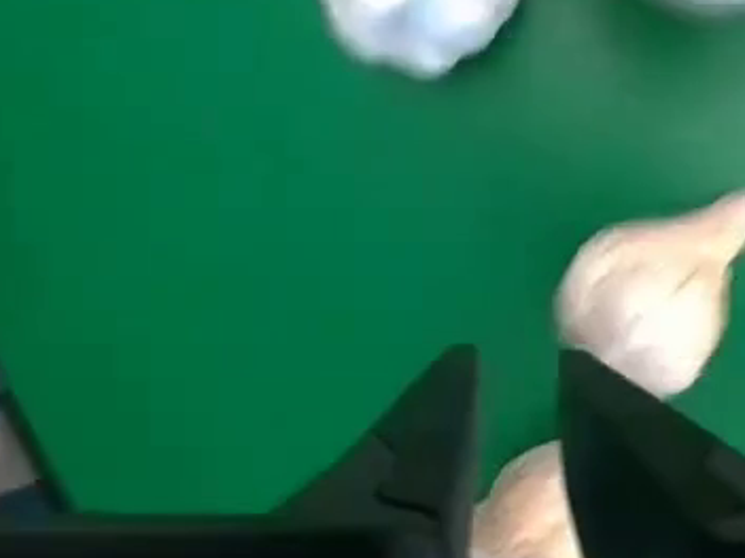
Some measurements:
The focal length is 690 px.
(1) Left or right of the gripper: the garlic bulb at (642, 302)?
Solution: right
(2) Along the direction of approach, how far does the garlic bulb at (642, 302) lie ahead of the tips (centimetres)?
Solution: approx. 5.9 centimeters
